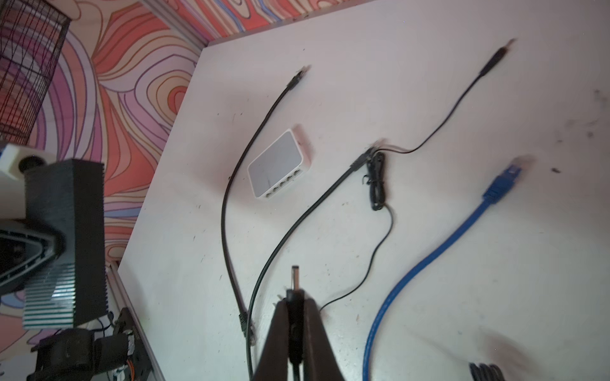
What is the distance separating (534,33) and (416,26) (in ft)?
0.39

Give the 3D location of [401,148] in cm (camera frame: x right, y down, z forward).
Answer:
(13.0, -4.7, 25.6)

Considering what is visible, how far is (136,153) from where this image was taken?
66.9 centimetres

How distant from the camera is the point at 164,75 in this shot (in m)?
0.67

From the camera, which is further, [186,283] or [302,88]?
[186,283]

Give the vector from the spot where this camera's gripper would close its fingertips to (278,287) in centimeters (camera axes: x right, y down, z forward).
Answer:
(-2.0, 8.1, 21.4)

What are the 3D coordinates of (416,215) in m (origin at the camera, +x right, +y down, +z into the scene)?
(0.133, 0.025, 0.229)

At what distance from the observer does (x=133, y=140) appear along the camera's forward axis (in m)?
0.66

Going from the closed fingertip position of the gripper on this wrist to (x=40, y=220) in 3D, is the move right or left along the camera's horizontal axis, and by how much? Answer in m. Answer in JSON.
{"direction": "left", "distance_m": 0.234}

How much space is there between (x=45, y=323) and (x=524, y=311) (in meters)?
0.41

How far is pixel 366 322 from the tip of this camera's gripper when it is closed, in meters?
0.18

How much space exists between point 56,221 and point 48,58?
1.809 ft

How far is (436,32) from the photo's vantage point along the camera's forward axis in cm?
26.6

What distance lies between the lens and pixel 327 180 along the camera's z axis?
0.996 ft

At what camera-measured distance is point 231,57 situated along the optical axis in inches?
22.12

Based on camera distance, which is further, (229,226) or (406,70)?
(229,226)

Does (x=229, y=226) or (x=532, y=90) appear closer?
(x=532, y=90)

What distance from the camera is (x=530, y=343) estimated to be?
0.16 meters

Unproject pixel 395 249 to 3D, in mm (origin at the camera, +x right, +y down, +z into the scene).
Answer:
(112, 60, 233)

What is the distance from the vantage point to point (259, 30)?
1.749ft

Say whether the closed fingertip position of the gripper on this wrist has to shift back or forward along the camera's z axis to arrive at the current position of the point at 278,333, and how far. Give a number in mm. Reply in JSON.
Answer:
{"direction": "back", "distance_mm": 21}

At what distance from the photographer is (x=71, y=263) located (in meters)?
0.19

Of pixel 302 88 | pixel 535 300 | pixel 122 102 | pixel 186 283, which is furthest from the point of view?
pixel 122 102

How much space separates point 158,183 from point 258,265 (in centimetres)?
46.9

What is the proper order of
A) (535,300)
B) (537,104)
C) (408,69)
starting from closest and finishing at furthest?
(535,300) < (537,104) < (408,69)

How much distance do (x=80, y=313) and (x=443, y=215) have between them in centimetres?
34.7

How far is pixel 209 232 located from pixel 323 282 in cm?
26.5
